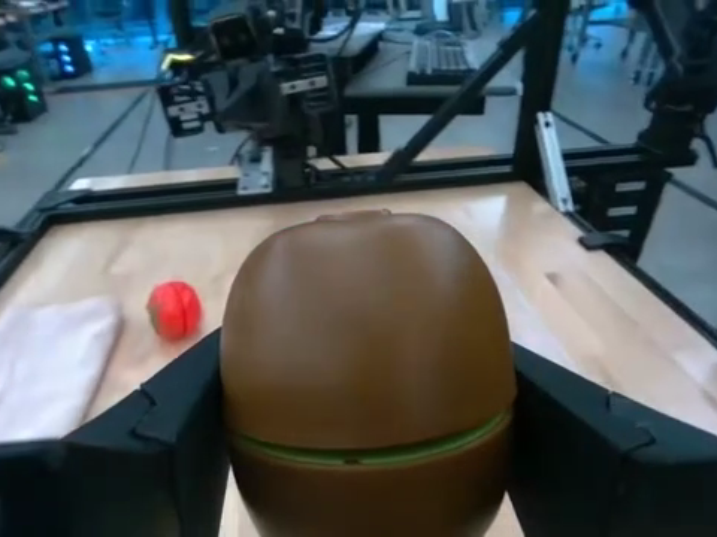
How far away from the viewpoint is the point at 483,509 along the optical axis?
0.262 ft

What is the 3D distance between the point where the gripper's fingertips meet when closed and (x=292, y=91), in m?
0.422

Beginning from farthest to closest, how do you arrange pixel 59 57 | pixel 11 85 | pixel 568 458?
pixel 59 57 → pixel 11 85 → pixel 568 458

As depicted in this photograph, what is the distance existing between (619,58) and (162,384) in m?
5.536

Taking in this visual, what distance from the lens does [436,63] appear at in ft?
3.462

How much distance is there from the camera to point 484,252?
0.591 meters

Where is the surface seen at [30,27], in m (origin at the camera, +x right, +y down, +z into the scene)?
(-3.206, -2.363, 4.501)

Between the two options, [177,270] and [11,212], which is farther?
[11,212]

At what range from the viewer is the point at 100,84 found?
4933 mm

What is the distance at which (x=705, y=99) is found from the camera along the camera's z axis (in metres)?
0.743

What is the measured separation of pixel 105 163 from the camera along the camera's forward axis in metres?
3.212

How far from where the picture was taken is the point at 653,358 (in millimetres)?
435

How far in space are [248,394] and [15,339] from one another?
1.580 feet

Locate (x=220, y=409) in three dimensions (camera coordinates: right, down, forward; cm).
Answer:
(-2.3, 2.4, 7.9)

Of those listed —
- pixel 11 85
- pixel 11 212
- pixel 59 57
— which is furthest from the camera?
pixel 59 57

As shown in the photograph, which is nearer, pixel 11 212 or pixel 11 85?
pixel 11 212

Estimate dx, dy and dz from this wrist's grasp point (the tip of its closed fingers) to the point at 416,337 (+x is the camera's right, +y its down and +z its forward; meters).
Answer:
(0.006, -0.010, -0.037)

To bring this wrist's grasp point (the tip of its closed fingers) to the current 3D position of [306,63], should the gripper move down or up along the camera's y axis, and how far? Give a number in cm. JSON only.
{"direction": "up", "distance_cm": 22.1}

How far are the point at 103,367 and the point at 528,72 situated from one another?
64.7 cm

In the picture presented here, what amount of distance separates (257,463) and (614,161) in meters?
0.835

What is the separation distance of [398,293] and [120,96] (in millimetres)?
5575

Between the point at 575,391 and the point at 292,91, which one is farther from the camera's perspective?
the point at 292,91

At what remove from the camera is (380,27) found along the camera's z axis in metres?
1.196

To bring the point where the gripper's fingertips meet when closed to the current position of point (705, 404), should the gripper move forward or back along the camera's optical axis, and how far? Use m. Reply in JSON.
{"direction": "forward", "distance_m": 0.282}

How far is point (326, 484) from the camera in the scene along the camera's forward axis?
7.1 cm

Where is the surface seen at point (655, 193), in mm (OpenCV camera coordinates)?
(473, -120, 804)

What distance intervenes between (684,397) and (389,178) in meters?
0.467
